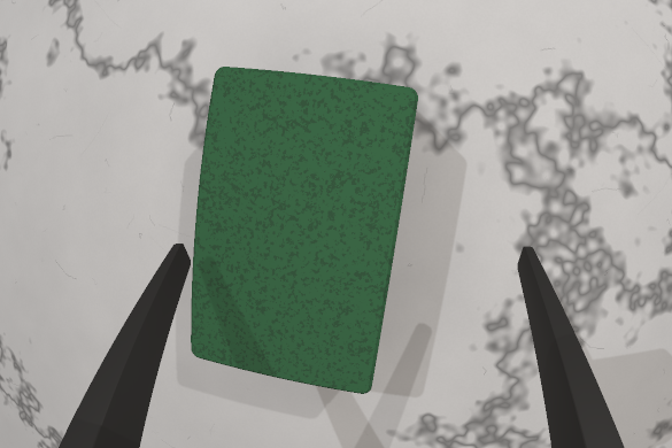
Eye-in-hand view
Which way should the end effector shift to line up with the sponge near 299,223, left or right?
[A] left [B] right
A

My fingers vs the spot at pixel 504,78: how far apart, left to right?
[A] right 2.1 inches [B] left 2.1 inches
A

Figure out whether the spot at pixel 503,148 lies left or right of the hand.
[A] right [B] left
A

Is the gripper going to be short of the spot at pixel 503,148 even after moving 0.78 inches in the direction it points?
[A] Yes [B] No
A

